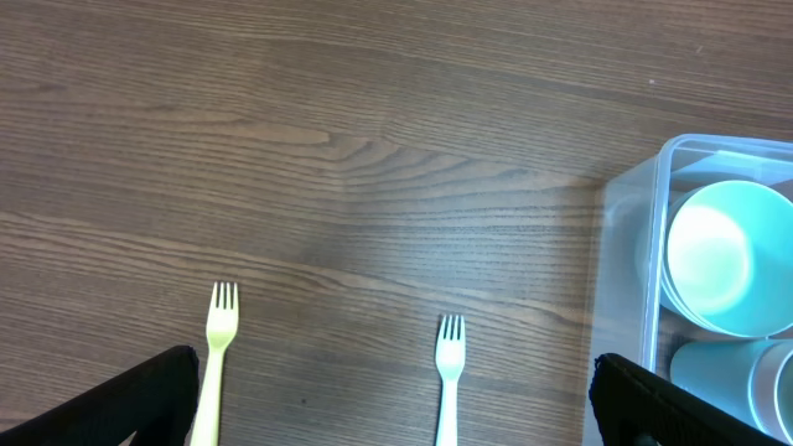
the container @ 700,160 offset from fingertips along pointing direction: 0.225 m.
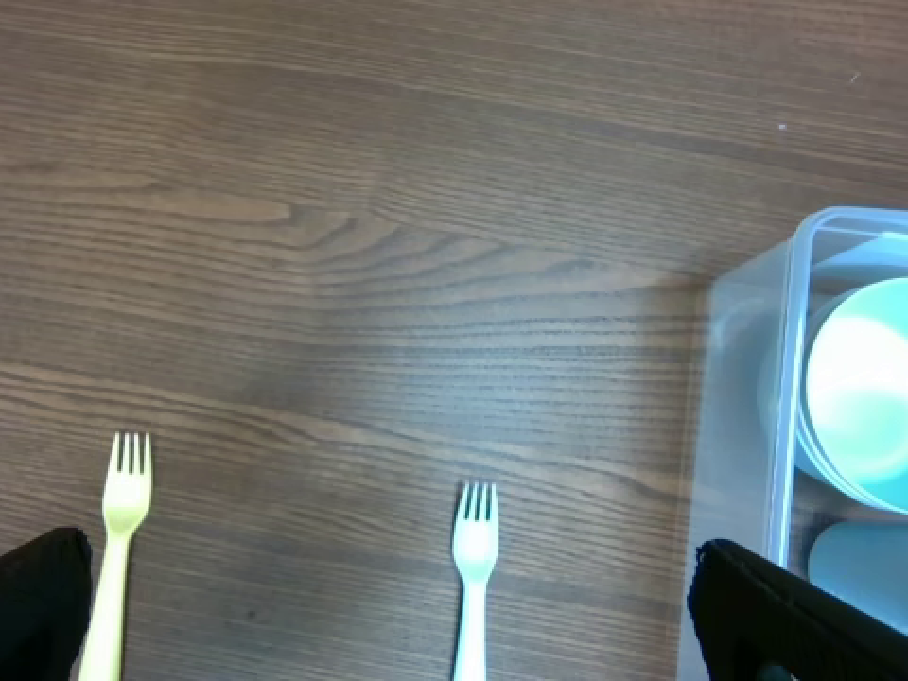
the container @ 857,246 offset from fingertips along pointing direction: 0.226 m.
